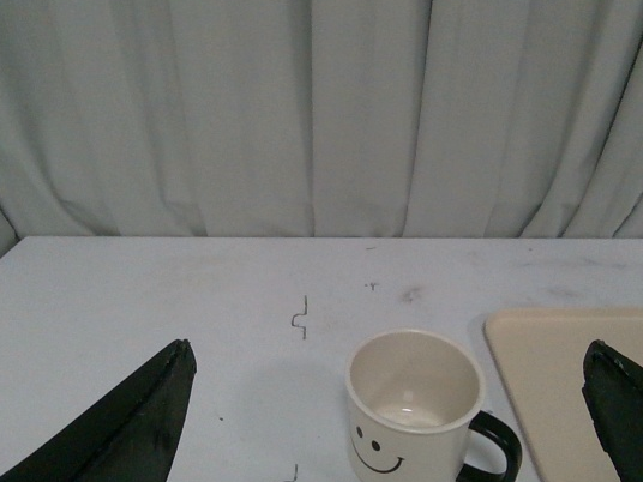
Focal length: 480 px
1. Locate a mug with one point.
(413,435)
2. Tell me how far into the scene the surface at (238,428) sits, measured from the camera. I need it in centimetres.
39 cm.
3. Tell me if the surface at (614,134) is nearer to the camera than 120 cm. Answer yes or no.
Yes.
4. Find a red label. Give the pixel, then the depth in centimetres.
Not in frame.
